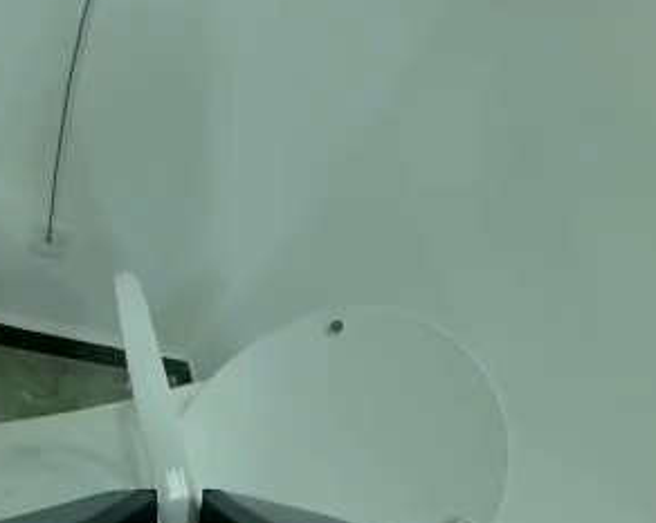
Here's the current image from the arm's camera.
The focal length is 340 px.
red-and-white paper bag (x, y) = not in the image
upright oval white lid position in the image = (x=365, y=441)
